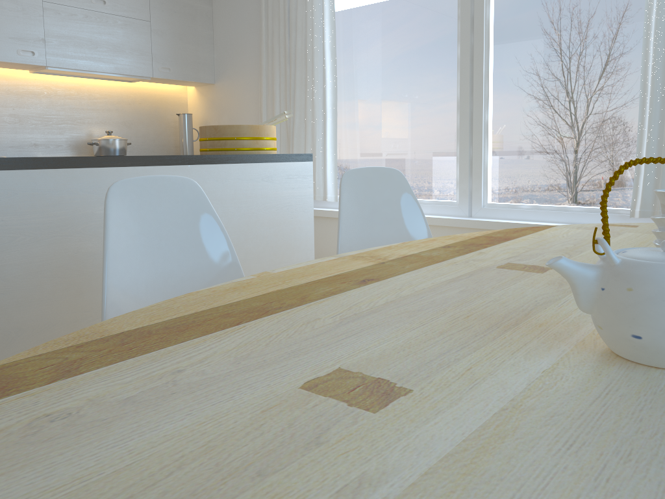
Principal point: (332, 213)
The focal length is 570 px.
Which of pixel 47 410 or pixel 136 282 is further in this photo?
pixel 136 282

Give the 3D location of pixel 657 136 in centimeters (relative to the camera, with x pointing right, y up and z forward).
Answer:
(155, 37, 274)

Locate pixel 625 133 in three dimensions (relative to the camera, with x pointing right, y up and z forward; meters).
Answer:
(1.52, 0.41, 2.98)

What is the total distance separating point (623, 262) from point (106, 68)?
13.6ft

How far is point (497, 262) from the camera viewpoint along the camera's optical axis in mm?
1145

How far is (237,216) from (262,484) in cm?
217

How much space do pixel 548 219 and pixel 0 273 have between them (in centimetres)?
268

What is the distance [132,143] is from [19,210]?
305 centimetres

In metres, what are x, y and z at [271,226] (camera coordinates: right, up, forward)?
(-0.29, -0.06, 2.68)

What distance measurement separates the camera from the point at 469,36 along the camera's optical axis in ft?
11.3

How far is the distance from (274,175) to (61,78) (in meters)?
2.49

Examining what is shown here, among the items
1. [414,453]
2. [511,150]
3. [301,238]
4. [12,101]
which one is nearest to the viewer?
[414,453]

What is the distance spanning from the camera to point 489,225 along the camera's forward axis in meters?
3.35

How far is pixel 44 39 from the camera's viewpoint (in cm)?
378

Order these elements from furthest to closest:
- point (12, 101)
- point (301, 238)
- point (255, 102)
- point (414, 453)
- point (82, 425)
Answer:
point (255, 102) > point (12, 101) > point (301, 238) > point (82, 425) > point (414, 453)

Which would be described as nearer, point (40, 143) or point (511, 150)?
point (511, 150)

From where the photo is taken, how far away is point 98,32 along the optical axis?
13.3 ft

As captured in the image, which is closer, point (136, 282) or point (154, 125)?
point (136, 282)

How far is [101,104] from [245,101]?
3.67 ft

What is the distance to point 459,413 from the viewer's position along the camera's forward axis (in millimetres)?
484

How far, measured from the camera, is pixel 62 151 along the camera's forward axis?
4292 mm

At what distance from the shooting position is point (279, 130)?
4.32 m

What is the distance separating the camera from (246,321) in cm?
76
